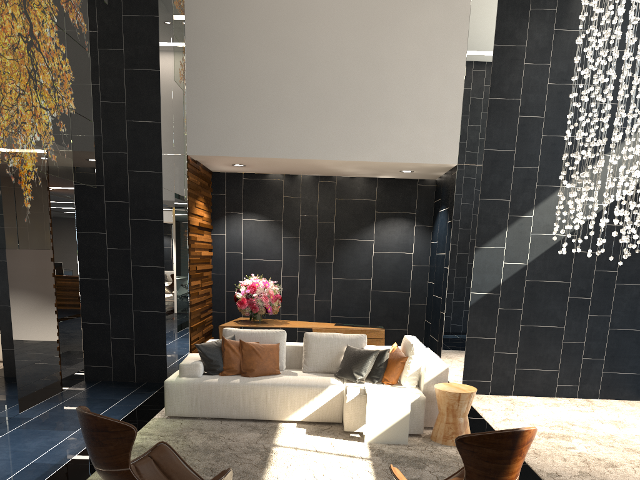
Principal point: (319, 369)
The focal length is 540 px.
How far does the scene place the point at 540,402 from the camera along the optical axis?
6.65m

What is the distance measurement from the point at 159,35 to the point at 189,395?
416 centimetres

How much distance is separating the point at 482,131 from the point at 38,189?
4828 millimetres

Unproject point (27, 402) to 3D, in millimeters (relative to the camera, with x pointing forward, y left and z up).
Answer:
(5916, 3214, -359)

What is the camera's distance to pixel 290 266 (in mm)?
7924

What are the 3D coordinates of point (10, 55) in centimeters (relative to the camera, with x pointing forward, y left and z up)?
(358, 206, 209)

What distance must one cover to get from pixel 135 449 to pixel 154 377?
249cm

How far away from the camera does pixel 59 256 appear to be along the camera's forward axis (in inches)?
263

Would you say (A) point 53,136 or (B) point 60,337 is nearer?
(A) point 53,136

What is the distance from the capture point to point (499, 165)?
20.9 feet

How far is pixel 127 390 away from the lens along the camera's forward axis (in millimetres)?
6533

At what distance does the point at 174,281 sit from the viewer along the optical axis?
671cm

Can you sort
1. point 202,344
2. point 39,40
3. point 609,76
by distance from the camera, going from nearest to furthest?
1. point 39,40
2. point 202,344
3. point 609,76

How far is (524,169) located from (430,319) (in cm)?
224

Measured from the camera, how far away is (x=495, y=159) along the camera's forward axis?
6.36m

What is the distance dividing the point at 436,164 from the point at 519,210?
45.1 inches

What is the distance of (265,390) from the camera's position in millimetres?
5398

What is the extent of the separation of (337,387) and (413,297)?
3124 mm

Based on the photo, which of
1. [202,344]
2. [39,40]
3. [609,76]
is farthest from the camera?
[609,76]

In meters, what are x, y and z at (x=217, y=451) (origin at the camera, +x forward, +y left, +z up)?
(4.64, 0.88, -0.71)

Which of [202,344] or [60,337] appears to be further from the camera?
[60,337]

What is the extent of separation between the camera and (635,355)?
268 inches
